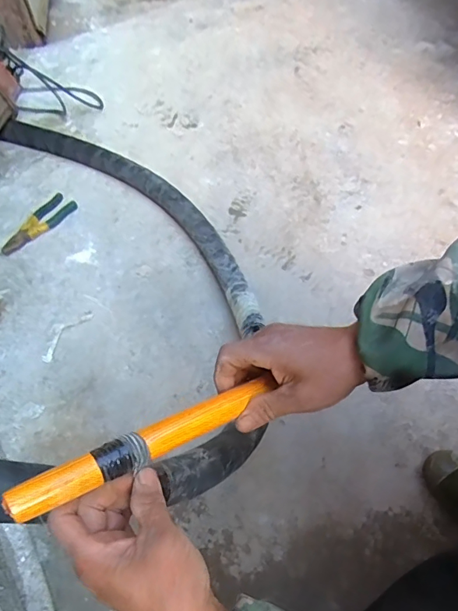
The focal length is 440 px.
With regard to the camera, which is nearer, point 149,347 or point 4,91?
point 149,347

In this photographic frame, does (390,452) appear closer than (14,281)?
Yes

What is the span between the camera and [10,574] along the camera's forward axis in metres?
0.625

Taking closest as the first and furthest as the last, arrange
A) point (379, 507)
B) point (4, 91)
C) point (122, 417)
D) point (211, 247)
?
point (379, 507) → point (122, 417) → point (211, 247) → point (4, 91)

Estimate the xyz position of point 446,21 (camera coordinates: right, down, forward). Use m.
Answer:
(0.599, -0.737, 1.414)

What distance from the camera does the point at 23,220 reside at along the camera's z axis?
1.086 meters

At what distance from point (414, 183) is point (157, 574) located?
1.089 m

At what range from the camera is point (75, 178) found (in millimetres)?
1154

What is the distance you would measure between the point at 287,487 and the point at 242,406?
414 mm

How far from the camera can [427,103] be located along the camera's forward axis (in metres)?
1.279

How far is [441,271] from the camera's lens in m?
0.330

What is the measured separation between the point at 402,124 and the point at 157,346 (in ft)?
2.814

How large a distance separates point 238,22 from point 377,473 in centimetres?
131.0

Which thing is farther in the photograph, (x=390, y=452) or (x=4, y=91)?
(x=4, y=91)

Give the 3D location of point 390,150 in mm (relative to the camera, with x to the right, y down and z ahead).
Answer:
(394, -351, 1185)

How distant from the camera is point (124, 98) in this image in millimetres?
1338

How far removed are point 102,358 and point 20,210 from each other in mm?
449

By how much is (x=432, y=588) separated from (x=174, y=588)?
0.409 m

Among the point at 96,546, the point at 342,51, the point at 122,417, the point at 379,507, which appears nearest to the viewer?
the point at 96,546

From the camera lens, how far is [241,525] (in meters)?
0.653

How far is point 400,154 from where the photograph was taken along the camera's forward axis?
1169 millimetres

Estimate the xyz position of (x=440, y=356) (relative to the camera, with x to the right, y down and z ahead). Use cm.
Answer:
(15.9, 4.1, 32.8)

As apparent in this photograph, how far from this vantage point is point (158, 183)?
1.064m
